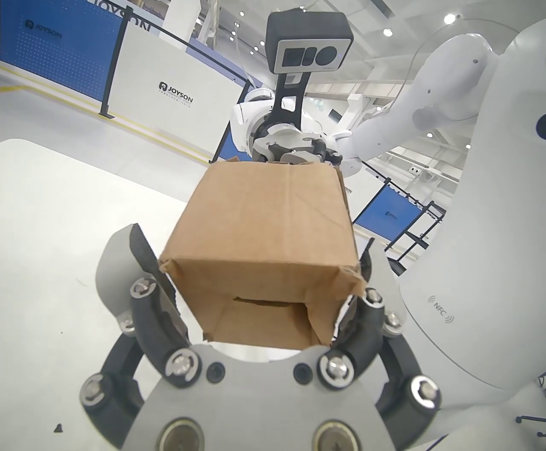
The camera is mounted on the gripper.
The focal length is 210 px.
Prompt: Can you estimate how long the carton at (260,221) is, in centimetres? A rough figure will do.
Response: I'd guess 10cm.

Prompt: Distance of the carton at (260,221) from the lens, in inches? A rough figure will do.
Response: Depth: 3in.

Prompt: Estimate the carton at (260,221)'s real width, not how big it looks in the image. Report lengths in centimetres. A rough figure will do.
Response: 7cm wide.

